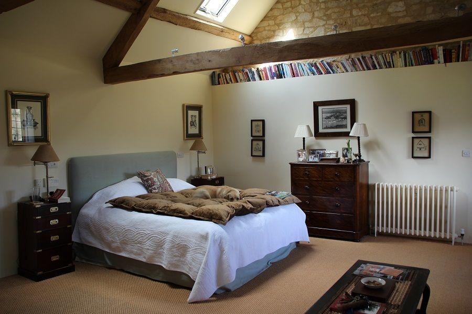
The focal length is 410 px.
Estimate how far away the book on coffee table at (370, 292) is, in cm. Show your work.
Endpoints: (351, 290), (393, 290)
True span ≈ 27.5 cm
Apparent span = 393 - 351 = 42 px
Depth = focal length * true span / apparent span = 410 * 27.5 / 42 = 268.5 cm
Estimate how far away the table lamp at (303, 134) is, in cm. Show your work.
Endpoints: (299, 125), (305, 149)
True span ≈ 38.7 cm
Apparent span = sqrt((305 - 299)^2 + (149 - 125)^2) = 25 px
Depth = focal length * true span / apparent span = 410 * 38.7 / 25 = 634.7 cm
